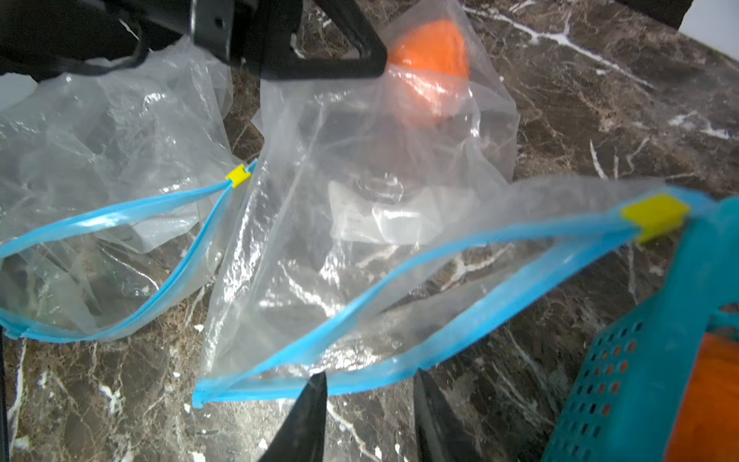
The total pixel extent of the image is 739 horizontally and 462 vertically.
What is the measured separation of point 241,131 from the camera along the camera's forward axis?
29.1cm

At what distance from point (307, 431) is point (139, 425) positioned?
0.734 ft

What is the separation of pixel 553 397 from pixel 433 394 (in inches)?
5.95

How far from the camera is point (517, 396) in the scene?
0.175 meters

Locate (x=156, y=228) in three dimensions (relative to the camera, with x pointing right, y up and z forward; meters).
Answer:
(-0.195, 0.007, 0.240)

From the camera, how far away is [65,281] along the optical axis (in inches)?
8.42

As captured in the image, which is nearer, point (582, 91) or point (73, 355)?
point (73, 355)

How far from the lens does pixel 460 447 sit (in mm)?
61

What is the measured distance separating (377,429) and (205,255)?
0.571 feet

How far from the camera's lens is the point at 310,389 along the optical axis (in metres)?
0.082

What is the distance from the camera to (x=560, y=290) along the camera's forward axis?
19.6cm

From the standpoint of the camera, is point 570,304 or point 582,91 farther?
point 582,91

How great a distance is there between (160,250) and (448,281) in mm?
264

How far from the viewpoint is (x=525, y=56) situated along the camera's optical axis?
283mm

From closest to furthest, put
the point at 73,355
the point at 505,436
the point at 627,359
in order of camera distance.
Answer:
the point at 627,359 → the point at 505,436 → the point at 73,355

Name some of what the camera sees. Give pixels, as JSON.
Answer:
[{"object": "basket", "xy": [688, 276]}, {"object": "bag", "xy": [320, 168]}]

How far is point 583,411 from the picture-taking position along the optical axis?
13.6cm

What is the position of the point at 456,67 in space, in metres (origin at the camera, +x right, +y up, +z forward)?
(0.074, 0.129, 0.211)
